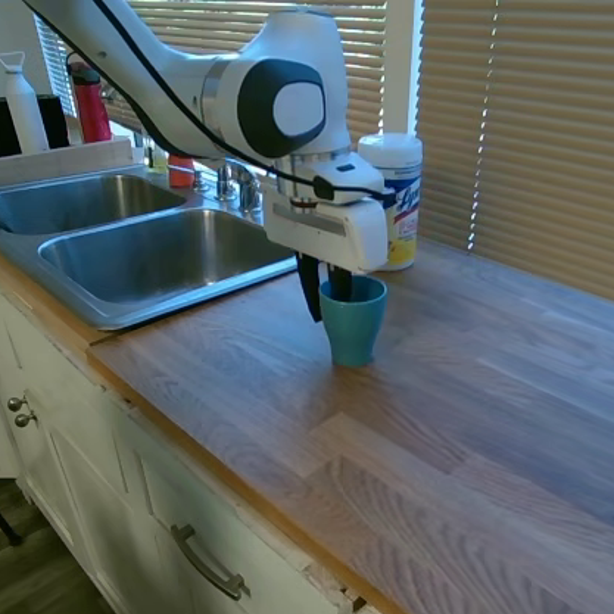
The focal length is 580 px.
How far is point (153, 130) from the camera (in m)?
0.58
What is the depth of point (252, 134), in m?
0.52
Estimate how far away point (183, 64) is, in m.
0.55
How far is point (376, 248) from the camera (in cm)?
61.8
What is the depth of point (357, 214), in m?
0.60
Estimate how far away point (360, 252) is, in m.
0.61
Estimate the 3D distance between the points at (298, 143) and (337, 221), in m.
0.10
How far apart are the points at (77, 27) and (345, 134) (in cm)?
26.4
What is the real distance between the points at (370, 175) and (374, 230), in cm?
5.6
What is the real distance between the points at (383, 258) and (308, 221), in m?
0.11
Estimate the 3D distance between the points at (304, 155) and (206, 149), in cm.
10.0
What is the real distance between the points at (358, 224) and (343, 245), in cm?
4.1
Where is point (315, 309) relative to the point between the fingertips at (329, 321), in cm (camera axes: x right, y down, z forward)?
-1.7, -1.6, 0.8
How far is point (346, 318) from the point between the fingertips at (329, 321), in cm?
3.4
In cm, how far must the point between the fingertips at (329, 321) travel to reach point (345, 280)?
8.0
